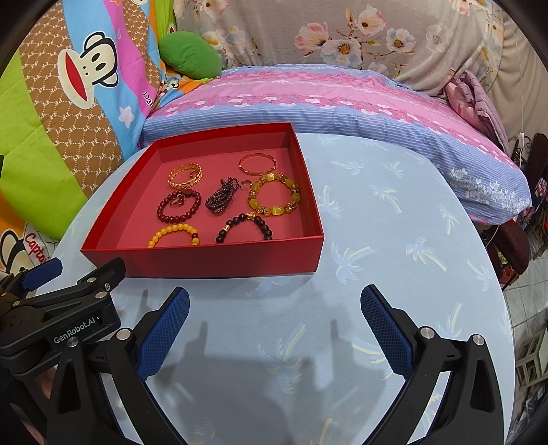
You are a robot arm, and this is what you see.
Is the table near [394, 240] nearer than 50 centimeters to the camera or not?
yep
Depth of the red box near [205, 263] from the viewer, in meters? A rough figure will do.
About 0.16 meters from the camera.
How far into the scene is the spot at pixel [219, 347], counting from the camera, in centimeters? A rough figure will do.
About 15 centimeters from the camera.
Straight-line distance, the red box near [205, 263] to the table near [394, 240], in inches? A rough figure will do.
The distance is about 7 inches.
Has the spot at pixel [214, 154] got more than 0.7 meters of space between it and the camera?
nope
